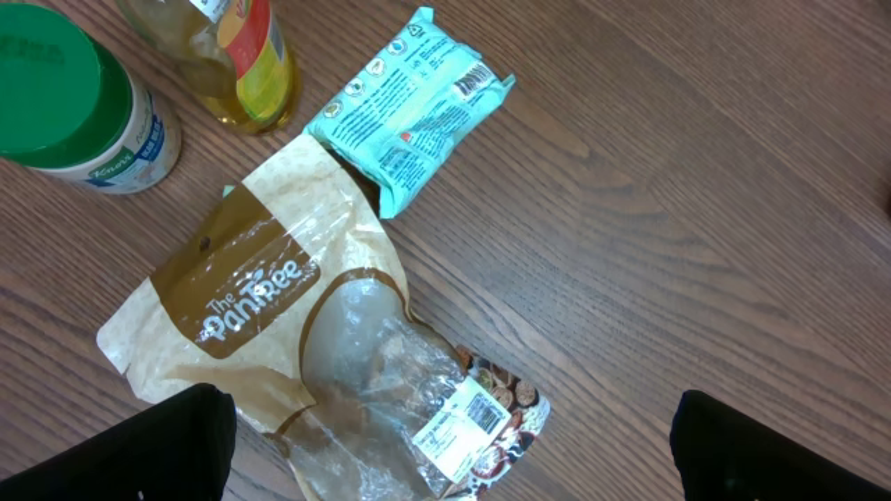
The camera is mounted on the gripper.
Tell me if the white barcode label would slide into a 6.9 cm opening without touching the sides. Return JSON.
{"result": true}

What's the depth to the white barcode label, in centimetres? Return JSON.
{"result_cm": 25.4}

